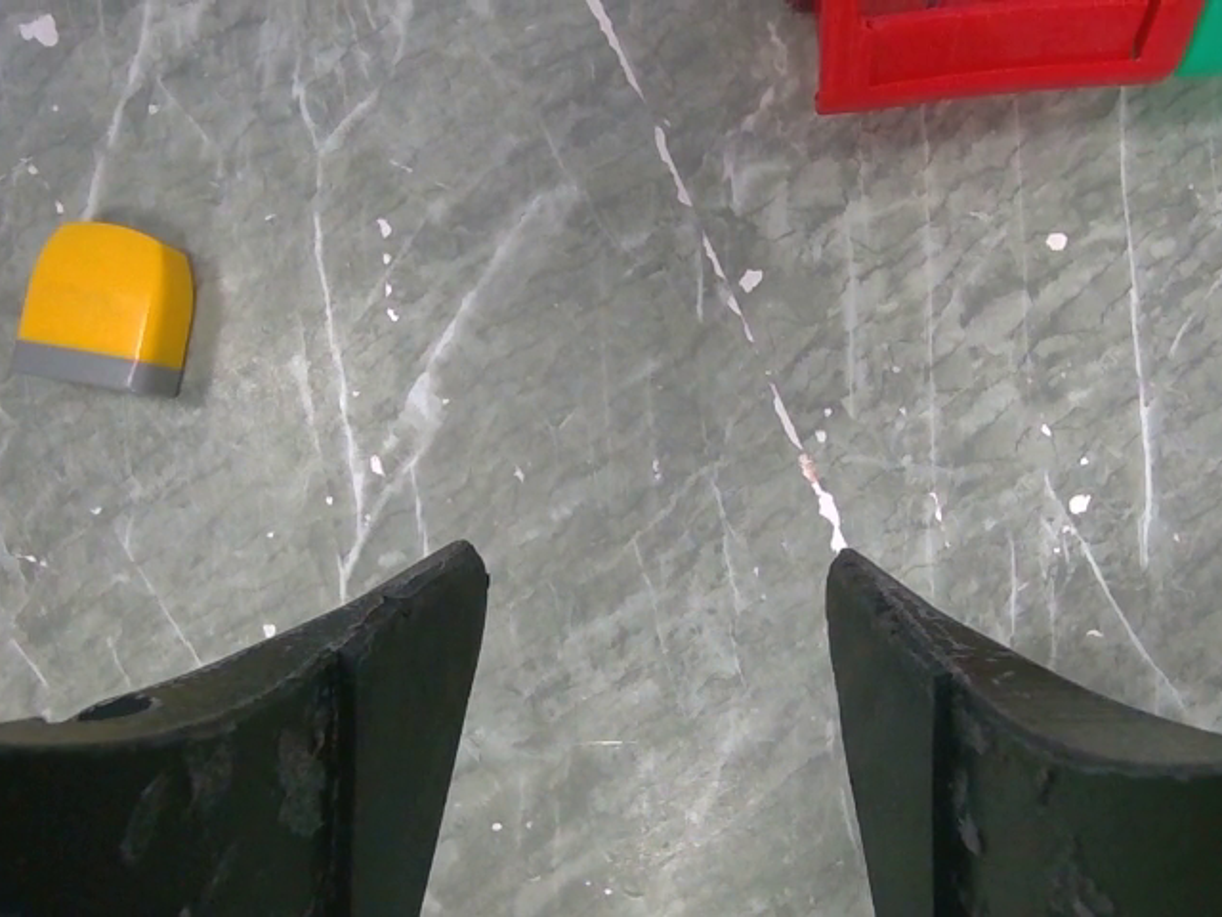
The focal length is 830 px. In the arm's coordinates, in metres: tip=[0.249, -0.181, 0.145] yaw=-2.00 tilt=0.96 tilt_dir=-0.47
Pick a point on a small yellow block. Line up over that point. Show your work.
Small yellow block: pixel (107, 316)
Spot straight below the gripper: (646, 541)
Gap right in the image: about -0.172 m
Gap up in the image: about 0.070 m
Image right, in the arm's axes = (cos(yaw), sin(yaw)) = (cos(-2.00), sin(-2.00)) = (-0.416, -0.909)
Image up, in the arm's axes = (-sin(yaw), cos(yaw)) = (0.909, -0.416)
Move = gap right * image right + gap up * image up = -0.172 * (-0.416, -0.909) + 0.070 * (0.909, -0.416) = (0.135, 0.127) m
New position = tip + move = (0.249, -0.181) + (0.135, 0.127) = (0.384, -0.054) m
Distance to move = sqrt(0.135^2 + 0.127^2) = 0.185 m
Lined up already (within 0.02 m)? 0.185 >= 0.02, so no
